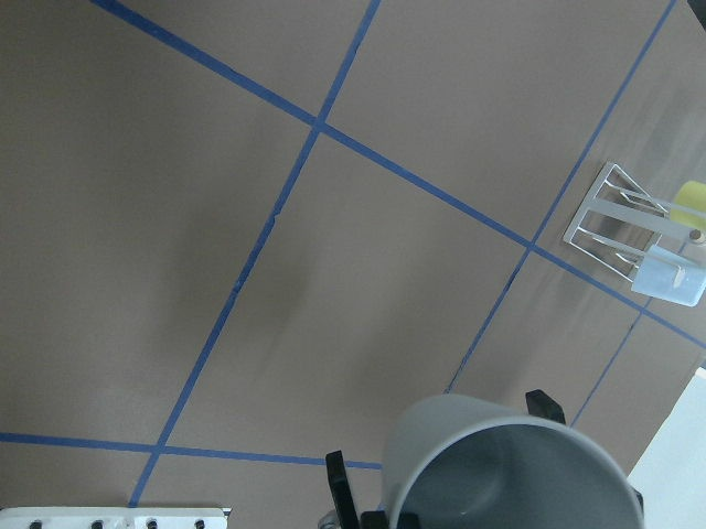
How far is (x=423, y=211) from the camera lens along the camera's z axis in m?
0.624

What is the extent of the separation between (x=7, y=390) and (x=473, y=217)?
544 millimetres

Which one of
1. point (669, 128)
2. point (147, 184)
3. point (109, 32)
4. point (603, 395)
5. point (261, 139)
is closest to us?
point (109, 32)

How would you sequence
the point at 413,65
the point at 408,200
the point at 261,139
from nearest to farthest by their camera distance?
the point at 261,139 → the point at 413,65 → the point at 408,200

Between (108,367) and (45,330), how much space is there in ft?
0.231

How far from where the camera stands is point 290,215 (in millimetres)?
538

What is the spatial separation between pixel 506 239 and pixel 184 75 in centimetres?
47.2

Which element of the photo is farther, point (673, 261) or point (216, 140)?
point (673, 261)

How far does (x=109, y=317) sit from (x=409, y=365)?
39.9 centimetres

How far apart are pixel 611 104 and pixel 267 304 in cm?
55.0

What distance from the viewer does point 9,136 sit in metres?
0.393

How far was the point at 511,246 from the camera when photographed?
0.728 metres

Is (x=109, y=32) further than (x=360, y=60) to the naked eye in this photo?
No

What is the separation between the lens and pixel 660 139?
80.1 centimetres

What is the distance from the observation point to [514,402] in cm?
89.0

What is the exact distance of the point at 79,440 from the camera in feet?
1.703

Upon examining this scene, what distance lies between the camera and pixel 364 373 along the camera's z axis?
0.682m

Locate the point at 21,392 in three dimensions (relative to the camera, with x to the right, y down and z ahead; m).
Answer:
(-0.307, 0.116, 0.472)

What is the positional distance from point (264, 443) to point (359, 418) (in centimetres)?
13.8

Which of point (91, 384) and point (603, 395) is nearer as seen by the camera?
point (91, 384)

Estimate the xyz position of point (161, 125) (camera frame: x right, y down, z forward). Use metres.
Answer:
(-0.166, -0.123, 0.444)

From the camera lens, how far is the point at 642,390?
1.122m

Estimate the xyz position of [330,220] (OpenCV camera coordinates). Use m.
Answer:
(-0.026, -0.051, 0.565)
